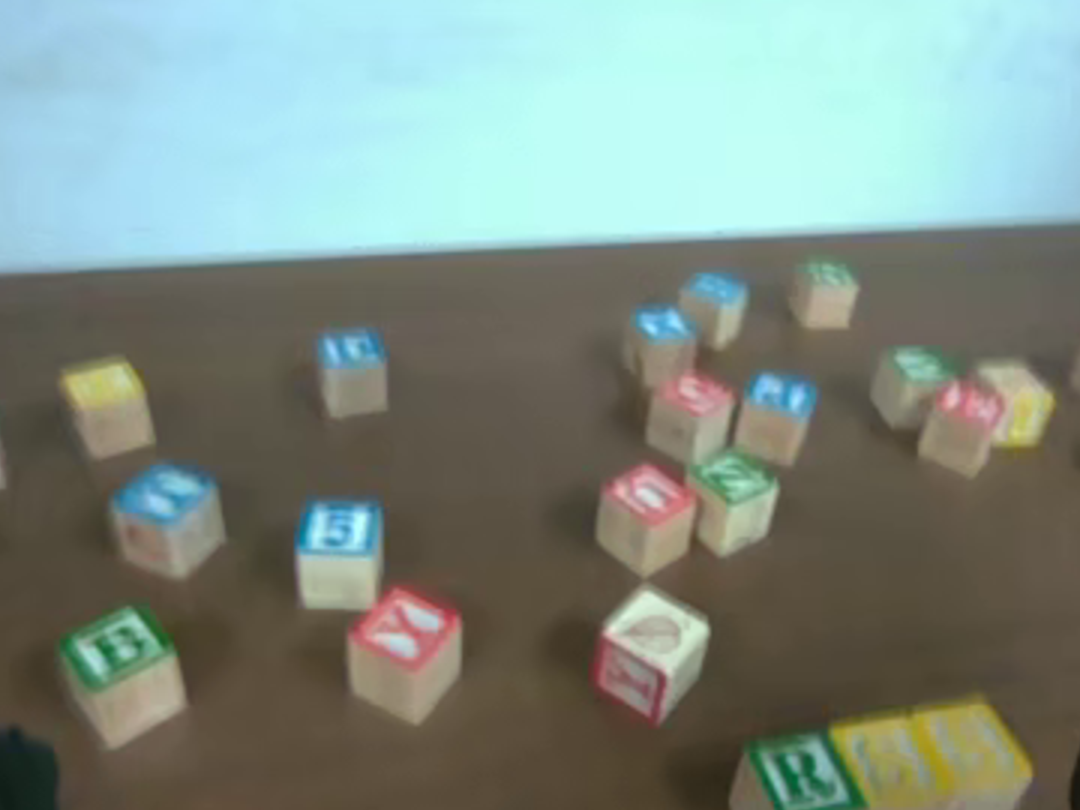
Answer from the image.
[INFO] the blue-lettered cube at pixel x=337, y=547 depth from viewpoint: 0.381 metres
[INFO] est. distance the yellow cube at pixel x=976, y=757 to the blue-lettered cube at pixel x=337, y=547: 0.240 metres
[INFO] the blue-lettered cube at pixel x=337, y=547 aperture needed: 0.032 metres
